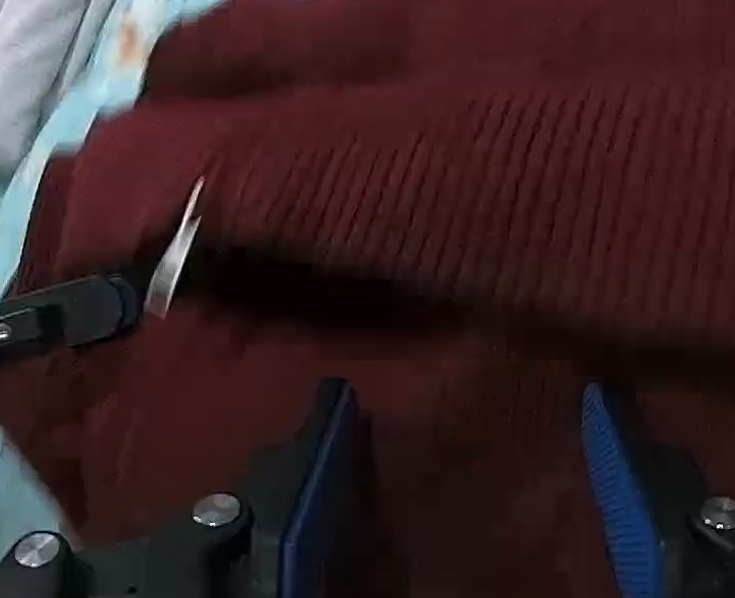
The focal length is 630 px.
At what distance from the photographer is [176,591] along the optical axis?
74mm

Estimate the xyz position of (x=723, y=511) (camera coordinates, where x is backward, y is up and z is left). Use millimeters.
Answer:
(-71, -30, -47)

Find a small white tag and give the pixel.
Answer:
(178, 245)

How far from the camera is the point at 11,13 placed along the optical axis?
46.4 centimetres

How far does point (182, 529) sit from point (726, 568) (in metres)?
0.075

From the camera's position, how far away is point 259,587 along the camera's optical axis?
0.254 feet

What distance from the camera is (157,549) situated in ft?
0.267

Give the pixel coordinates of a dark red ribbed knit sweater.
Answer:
(677, 175)

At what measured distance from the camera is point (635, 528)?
0.080m

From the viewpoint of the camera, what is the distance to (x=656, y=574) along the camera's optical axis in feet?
0.231

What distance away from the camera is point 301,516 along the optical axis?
9.0 cm

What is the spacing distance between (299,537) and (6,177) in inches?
21.40

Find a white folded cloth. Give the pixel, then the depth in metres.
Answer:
(37,9), 0.460 metres

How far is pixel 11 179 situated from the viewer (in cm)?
49.5

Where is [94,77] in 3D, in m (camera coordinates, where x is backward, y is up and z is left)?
(-0.454, 0.171, 0.229)
